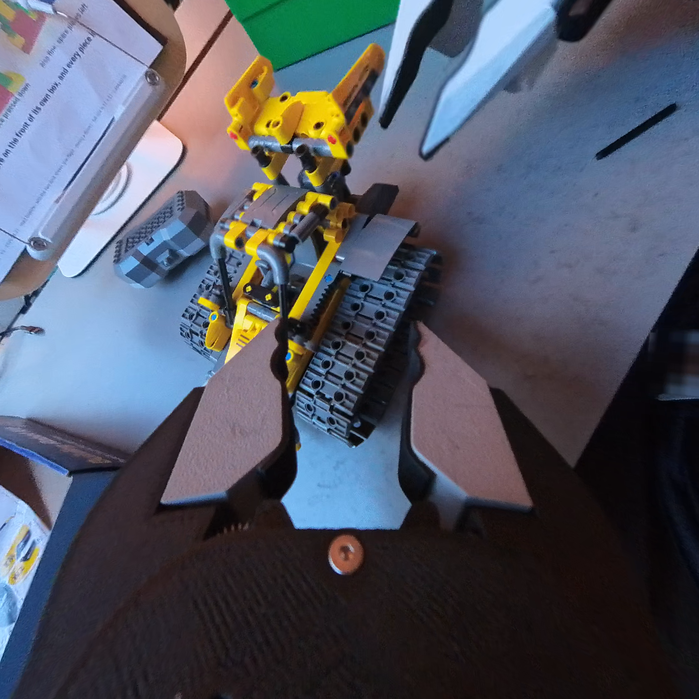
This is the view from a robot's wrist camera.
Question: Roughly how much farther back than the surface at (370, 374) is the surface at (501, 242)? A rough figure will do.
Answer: 4 cm, approximately.

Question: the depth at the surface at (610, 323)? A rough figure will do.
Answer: Maybe 16 cm.

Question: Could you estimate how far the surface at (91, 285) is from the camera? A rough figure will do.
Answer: It's about 35 cm away.

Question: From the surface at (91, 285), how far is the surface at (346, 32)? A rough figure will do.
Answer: Best guess: 40 cm.

